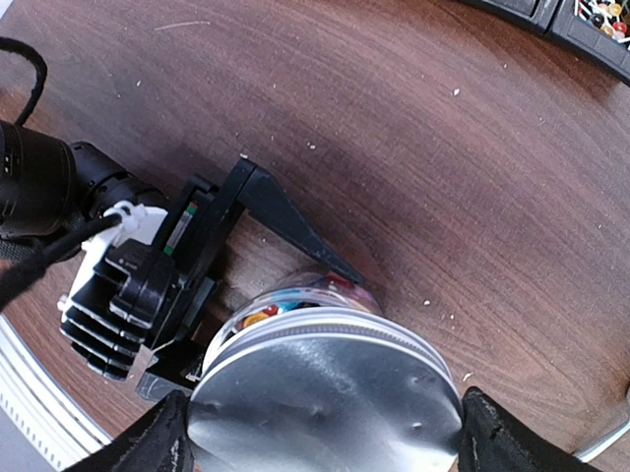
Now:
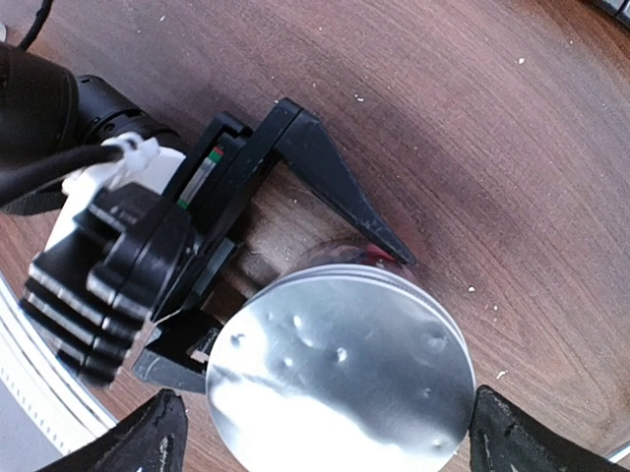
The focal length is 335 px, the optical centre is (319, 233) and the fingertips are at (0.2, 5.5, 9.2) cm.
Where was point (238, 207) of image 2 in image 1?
[213, 249]
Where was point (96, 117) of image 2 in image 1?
[91, 180]
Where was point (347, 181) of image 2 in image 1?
[298, 221]
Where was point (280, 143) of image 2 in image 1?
[240, 195]
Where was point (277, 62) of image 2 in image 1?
[239, 119]
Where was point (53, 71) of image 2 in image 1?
[53, 145]
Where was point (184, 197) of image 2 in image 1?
[170, 243]
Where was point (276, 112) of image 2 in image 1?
[235, 171]
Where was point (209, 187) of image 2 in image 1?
[188, 234]
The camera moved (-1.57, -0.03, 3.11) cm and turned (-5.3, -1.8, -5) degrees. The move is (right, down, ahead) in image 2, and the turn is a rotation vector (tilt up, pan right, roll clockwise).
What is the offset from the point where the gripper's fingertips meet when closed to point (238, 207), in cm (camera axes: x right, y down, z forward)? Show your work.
Same point in image 1: (213, 249)
Lens distortion: too large to triangulate
Depth by eye ≈ 13.2 cm
Right of the camera = (x − centre x) × depth / focal length = (238 − 319) × 13.2 / 335 = -3.2 cm
Down from the camera = (y − centre y) × depth / focal length = (207 − 233) × 13.2 / 335 = -1.0 cm
From the fingertips = (right, down, depth) − fingertips = (-3.2, -1.0, 13.2) − (0.2, 5.5, 9.2) = (-3.4, -6.5, 4.0) cm
Would the fingertips close on that exact spot? no
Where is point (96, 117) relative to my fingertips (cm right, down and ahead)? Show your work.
Same point in image 1: (91, 180)
Lens distortion: too large to triangulate
Depth by eye ≈ 13.0 cm
Right of the camera ≈ -10.8 cm
Down from the camera ≈ -5.6 cm
From the fingertips = (right, down, depth) − fingertips = (-10.8, -5.6, 13.0) − (0.2, 5.5, 9.2) = (-11.0, -11.1, 3.8) cm
Would the fingertips close on that exact spot? no
